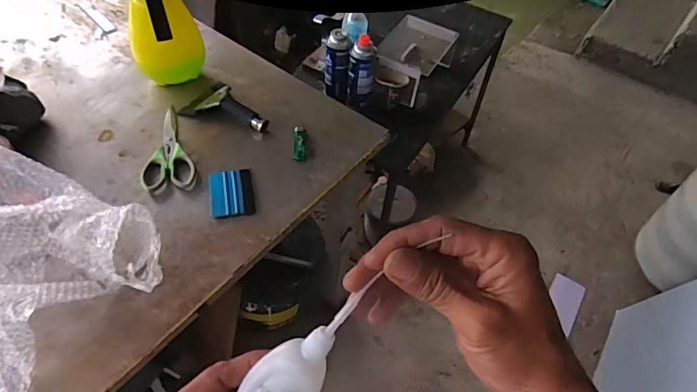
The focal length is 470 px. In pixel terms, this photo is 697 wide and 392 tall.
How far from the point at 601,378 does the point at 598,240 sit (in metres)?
0.52

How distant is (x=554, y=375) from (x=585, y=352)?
144.9cm

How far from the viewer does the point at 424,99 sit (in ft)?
3.92

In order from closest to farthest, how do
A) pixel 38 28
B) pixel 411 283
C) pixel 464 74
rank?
pixel 411 283
pixel 38 28
pixel 464 74

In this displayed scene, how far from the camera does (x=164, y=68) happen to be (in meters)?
0.90

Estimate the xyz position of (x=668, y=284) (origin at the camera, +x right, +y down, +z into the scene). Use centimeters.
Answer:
(102.6, 28.6, 149.8)

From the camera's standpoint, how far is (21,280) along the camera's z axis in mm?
691

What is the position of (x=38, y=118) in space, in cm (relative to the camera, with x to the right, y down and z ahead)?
(-58.1, -14.5, 87.5)

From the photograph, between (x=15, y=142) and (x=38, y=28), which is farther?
(x=38, y=28)

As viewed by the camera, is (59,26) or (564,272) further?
(564,272)

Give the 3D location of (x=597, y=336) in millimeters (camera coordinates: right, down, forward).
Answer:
(799, 450, 1495)

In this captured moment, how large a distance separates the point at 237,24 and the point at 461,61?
1.13 meters

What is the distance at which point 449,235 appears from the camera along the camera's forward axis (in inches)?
10.32

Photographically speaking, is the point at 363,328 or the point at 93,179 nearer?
the point at 93,179

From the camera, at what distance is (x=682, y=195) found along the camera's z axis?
1428mm

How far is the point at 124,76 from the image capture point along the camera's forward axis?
1008 millimetres

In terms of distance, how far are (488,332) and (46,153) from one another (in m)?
0.87

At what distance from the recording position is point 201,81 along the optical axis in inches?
38.86

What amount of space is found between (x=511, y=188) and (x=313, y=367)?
1587 mm

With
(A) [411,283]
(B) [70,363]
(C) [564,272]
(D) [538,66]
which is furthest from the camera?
(D) [538,66]

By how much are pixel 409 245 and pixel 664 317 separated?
4.562 ft

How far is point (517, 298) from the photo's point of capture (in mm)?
252

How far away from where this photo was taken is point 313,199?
0.82 metres
